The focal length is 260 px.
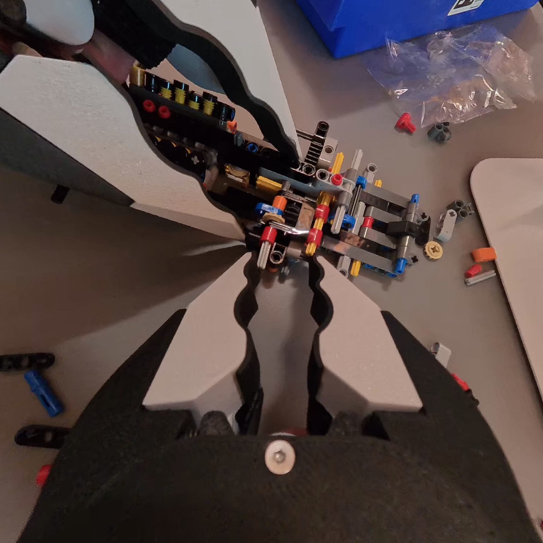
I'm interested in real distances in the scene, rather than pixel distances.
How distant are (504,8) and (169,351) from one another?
42.3 cm

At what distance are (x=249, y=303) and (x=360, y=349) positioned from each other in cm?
4.7

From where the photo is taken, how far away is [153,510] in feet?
0.138

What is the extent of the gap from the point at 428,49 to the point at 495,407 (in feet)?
0.963

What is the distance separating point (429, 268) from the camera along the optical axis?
0.170 meters

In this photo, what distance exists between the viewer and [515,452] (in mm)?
140

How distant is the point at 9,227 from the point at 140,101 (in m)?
0.098

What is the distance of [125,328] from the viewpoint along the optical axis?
0.452ft

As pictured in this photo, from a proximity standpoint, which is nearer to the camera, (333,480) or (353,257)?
(333,480)

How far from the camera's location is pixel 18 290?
137 millimetres

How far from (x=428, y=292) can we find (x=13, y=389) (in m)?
0.233

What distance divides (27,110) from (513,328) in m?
0.260

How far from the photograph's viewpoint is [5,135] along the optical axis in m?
0.072

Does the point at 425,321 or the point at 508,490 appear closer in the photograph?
the point at 508,490

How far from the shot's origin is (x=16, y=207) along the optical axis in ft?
0.490

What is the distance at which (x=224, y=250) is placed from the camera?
0.157 meters

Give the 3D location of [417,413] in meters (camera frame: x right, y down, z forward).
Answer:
(0.035, 0.034, 0.058)

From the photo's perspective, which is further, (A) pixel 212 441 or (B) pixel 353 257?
(B) pixel 353 257

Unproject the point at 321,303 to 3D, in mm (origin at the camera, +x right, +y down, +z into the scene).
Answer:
(20, 13, 100)

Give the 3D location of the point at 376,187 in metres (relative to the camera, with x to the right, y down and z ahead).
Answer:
(0.071, -0.055, 0.169)

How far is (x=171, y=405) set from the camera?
0.062 m
